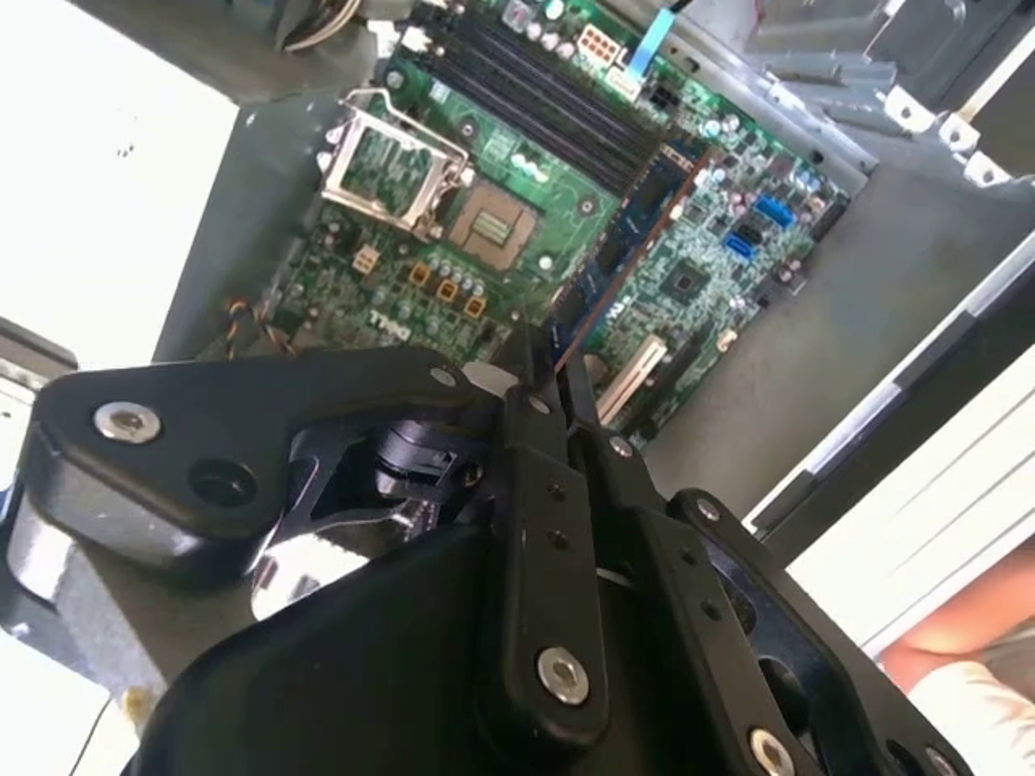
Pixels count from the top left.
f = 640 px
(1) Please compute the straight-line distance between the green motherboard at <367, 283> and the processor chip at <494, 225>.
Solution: 3.2 inches
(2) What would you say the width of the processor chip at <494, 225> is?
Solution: 1.5 inches
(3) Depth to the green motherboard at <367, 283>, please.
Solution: 14.5 inches
